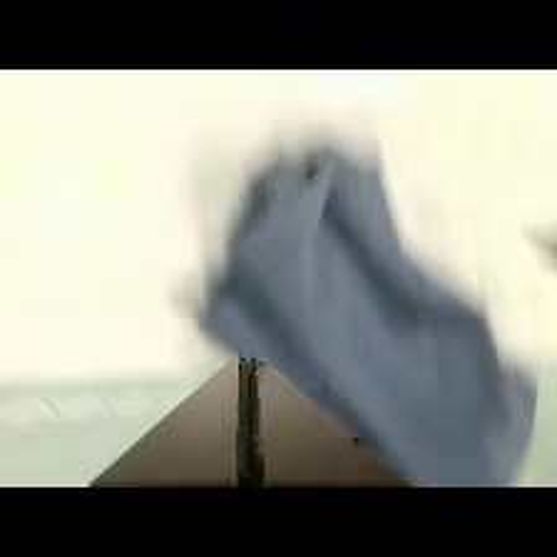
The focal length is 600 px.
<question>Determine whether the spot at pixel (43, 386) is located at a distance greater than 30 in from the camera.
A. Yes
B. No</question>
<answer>B</answer>
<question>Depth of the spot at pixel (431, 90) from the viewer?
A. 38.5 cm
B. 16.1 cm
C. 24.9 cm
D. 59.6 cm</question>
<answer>D</answer>
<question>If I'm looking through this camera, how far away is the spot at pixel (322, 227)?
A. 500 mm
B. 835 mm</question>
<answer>A</answer>
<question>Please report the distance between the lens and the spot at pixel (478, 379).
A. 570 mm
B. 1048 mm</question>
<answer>A</answer>
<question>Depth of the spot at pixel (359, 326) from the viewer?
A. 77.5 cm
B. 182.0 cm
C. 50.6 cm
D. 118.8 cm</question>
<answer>C</answer>
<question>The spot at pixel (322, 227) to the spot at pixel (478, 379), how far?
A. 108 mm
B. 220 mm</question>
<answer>B</answer>
